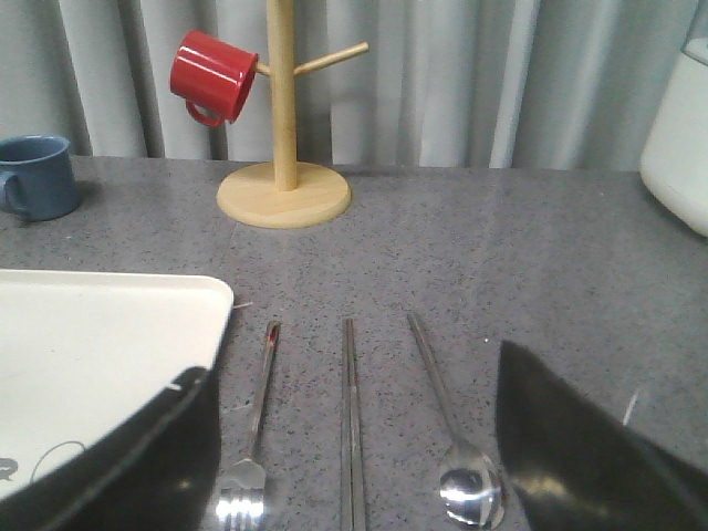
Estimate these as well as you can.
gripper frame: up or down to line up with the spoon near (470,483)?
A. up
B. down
B. down
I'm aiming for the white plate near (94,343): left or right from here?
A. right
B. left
B. left
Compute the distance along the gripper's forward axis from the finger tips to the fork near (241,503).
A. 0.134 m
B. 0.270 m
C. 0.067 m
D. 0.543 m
A. 0.134 m
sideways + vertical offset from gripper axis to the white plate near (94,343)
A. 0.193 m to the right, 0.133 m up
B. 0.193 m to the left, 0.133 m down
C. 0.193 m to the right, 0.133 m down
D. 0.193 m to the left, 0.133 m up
B. 0.193 m to the left, 0.133 m down
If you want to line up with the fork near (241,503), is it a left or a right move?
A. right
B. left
B. left
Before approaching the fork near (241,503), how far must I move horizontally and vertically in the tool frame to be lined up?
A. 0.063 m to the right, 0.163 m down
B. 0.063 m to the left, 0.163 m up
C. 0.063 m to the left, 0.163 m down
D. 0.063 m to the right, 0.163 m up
C. 0.063 m to the left, 0.163 m down
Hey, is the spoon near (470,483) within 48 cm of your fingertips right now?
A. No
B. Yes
B. Yes
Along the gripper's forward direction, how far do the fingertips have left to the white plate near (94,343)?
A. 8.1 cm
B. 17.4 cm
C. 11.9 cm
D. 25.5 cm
D. 25.5 cm
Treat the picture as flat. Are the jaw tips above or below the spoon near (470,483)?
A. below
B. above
B. above
